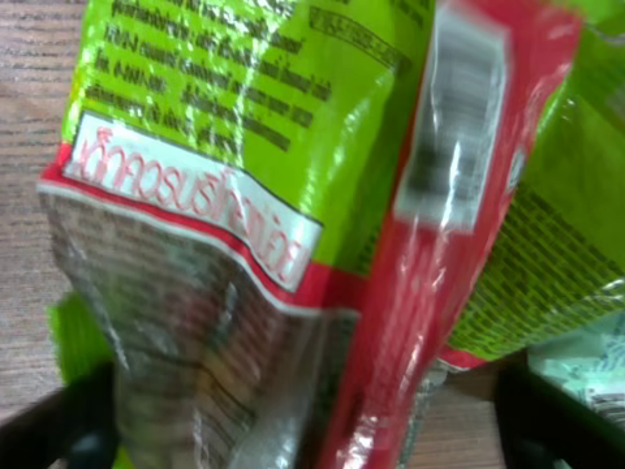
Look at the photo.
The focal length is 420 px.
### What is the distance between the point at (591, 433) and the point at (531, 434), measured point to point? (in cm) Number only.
1.8

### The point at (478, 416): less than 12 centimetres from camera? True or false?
false

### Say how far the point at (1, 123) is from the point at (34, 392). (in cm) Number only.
8.3

